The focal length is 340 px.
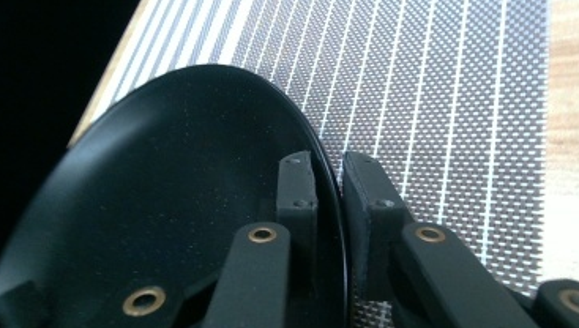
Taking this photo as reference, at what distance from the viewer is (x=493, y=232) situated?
0.310 feet

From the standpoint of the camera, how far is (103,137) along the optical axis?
0.199m

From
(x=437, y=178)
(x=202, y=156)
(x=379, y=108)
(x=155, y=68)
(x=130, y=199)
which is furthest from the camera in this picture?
(x=155, y=68)

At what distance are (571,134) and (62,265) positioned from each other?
235 mm

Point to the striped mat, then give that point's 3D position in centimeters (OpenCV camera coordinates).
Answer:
(440,90), at (5.4, -2.6, 12.0)

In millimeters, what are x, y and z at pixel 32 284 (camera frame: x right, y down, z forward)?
(-131, 62, 179)

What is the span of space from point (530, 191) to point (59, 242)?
0.225 metres

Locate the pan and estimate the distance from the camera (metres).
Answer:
(161, 208), 0.171 metres

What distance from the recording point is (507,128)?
0.103 m

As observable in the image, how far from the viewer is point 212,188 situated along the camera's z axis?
0.152 m

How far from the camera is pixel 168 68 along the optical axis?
242 mm

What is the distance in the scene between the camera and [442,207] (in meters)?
0.105

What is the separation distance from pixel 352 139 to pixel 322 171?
0.045 metres

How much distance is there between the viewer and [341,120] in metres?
0.140

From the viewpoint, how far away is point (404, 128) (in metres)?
0.122

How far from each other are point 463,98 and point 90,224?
0.641ft

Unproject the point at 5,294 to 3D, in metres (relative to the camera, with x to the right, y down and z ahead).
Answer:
(-0.136, 0.062, 0.167)

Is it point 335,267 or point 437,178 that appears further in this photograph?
point 437,178

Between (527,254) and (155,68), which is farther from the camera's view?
(155,68)
